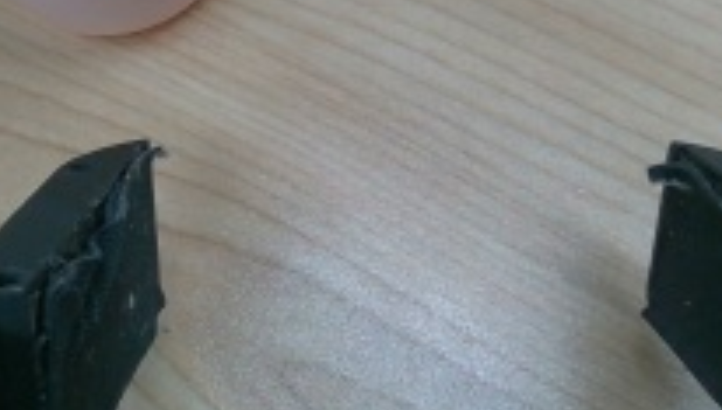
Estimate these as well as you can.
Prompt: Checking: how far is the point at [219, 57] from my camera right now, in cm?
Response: roughly 13.2 cm

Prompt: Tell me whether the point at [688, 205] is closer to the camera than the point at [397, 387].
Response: yes

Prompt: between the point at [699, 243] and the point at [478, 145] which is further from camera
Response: the point at [478, 145]

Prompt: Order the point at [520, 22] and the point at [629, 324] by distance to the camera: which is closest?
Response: the point at [629, 324]

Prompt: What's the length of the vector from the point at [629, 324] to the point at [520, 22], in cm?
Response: roughly 5.5 cm

